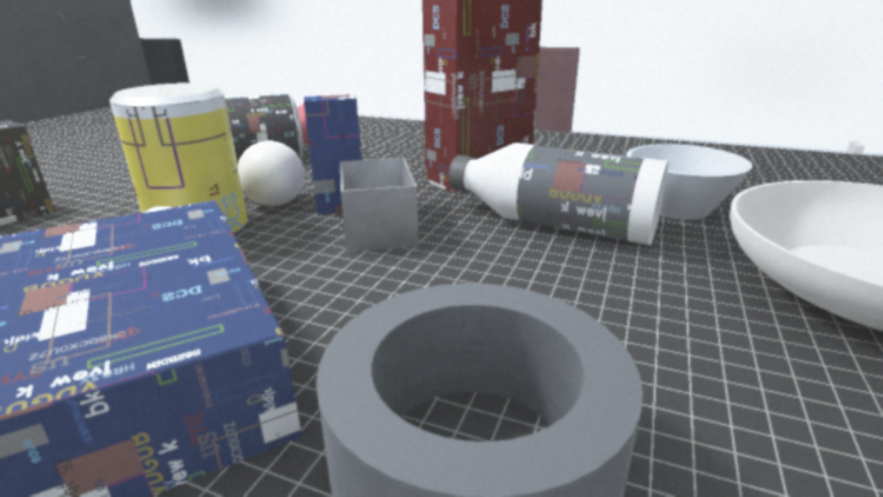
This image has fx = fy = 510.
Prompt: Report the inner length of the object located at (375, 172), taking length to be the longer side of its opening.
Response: about 7.3 cm

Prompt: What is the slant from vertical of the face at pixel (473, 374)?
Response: about 0 deg

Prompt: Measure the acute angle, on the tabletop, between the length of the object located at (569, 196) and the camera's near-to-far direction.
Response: about 61 deg

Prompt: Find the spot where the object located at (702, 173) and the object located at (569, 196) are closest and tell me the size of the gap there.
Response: about 0.8 cm

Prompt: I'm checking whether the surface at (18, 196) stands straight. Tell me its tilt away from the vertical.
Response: about 0 deg

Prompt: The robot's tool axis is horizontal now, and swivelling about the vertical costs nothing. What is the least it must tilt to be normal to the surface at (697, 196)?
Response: about 27 deg

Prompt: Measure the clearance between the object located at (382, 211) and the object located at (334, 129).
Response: about 0.4 cm

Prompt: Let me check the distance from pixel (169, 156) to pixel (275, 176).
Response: about 9.2 cm

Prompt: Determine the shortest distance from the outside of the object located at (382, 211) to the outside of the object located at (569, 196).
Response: about 3.6 cm

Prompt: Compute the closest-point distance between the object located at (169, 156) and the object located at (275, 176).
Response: about 0.8 cm

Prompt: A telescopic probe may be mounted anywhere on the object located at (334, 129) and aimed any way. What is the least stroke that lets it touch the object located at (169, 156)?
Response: about 5.6 cm

